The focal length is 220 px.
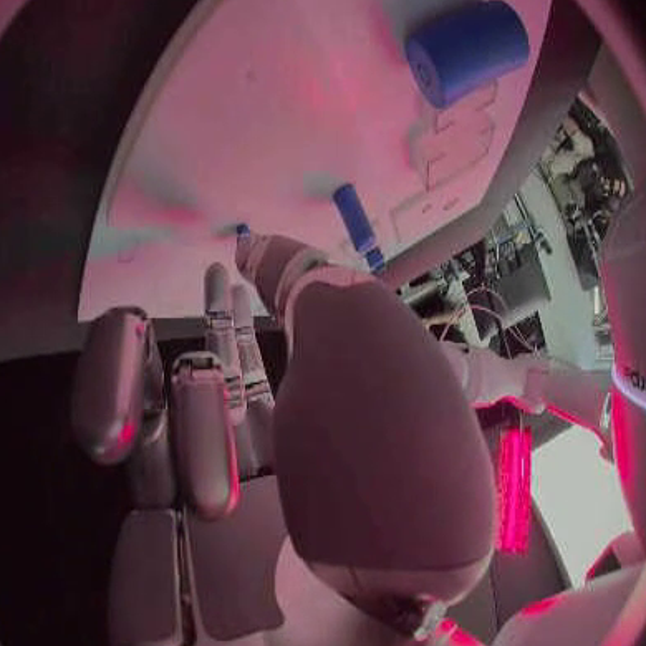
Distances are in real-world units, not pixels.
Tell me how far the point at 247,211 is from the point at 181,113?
7.1 centimetres

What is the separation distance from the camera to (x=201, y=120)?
7.2 centimetres

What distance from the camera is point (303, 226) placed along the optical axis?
0.182 meters

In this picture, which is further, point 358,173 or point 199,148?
point 358,173

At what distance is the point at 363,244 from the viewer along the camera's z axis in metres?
0.139

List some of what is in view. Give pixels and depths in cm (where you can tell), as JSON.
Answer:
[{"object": "large cylinder", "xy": [467, 48]}, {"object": "peg", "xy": [355, 219], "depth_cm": 14.0}]

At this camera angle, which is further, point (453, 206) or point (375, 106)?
point (453, 206)

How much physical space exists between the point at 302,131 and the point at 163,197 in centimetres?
7.9

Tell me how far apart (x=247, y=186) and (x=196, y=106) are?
5.2 centimetres

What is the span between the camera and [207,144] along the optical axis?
83 mm

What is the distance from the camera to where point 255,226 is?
0.153 m

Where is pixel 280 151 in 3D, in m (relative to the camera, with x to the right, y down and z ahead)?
(-0.021, -0.076, 0.108)

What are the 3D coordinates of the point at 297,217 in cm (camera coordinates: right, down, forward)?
(-1.9, -6.7, 16.8)

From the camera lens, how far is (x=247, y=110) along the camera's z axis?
0.080 meters

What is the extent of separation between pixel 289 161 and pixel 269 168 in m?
0.012

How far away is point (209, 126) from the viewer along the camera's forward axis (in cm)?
7.7

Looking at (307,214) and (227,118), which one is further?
(307,214)

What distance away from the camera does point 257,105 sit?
0.263 ft
